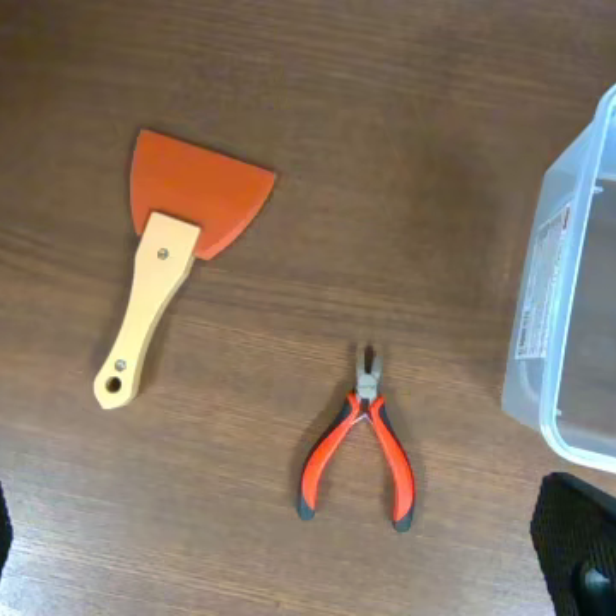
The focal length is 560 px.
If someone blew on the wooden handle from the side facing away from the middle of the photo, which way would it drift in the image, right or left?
right

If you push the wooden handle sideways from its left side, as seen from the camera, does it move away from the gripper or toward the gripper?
toward the gripper

